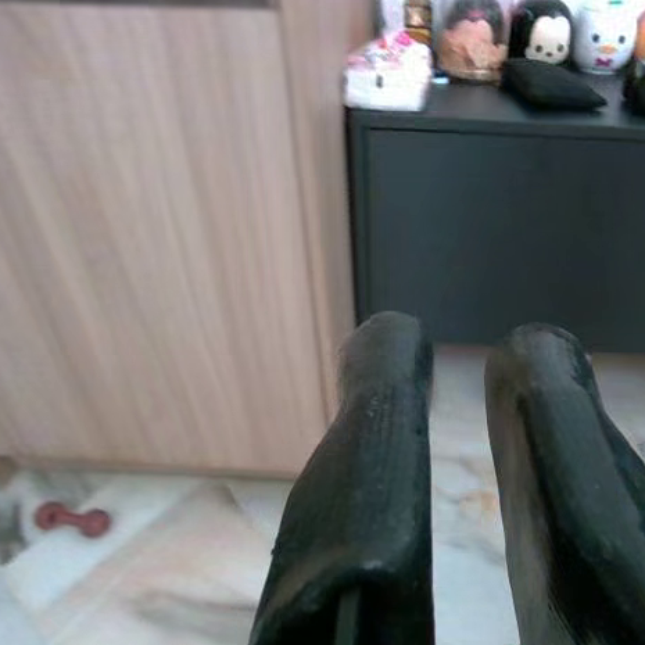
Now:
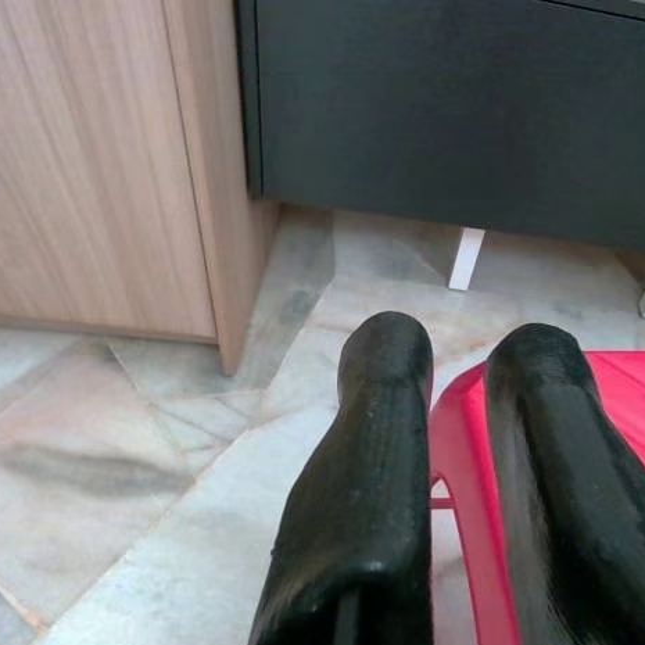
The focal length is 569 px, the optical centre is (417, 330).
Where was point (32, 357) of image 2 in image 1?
[162, 502]
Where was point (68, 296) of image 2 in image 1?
[199, 443]
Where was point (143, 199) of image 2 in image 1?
[272, 351]
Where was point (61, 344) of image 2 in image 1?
[187, 488]
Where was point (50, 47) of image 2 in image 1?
[205, 233]
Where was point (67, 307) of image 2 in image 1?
[197, 453]
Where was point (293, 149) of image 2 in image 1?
[399, 291]
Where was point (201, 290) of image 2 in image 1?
[321, 431]
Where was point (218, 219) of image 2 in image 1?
[337, 364]
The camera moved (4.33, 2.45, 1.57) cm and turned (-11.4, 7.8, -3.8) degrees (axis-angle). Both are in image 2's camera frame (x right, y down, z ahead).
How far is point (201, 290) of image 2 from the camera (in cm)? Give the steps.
Same point in image 1: (321, 431)
Lens distortion: small
Corrected for the turn = (321, 431) rotated by (11.4, -7.8, 3.8) degrees = (238, 309)
Disparity in x = 238 - 201 = 37 px
Pixels from centre = 238 - 417 = -179 px
Depth = (focal length * move right - pixels from centre * move ahead) / disparity = (569 * 4.33 - (-179) * 1.57) / 37 = (2463.77 - (-281.03)) / 37 = 2744.8 / 37 = 74.2 cm
